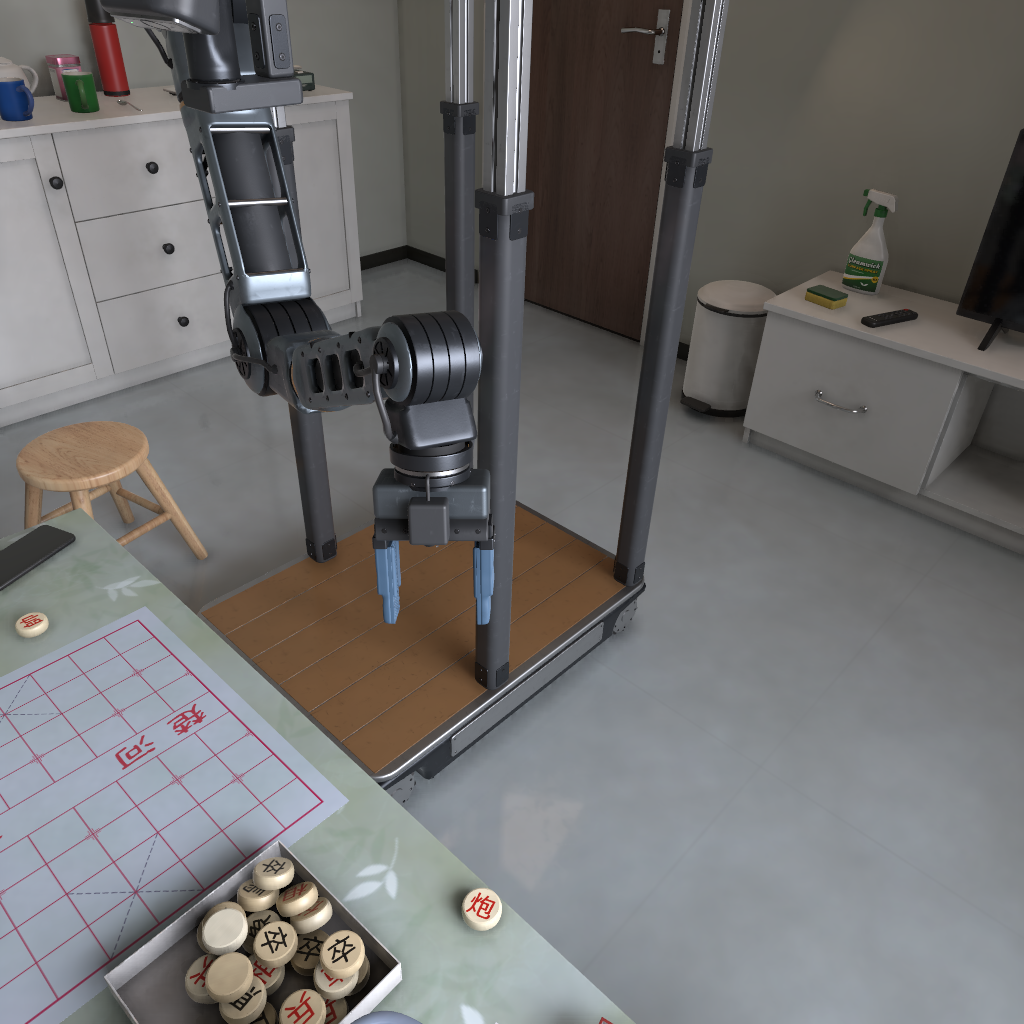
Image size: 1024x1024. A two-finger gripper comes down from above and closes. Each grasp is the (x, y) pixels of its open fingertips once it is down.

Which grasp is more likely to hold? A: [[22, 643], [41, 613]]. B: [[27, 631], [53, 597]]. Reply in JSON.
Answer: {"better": "A", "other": "finger_hits_object"}

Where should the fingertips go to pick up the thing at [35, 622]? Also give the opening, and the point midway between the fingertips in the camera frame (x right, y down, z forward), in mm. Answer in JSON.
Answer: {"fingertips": [[9, 636], [58, 619]], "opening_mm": 62, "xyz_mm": [-666, 161, 1153]}

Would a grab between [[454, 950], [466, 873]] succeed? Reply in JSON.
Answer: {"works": false, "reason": "slips"}

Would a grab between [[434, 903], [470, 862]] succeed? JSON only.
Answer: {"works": false, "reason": "misses"}

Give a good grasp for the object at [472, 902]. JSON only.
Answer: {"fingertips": [[451, 912], [512, 913]]}

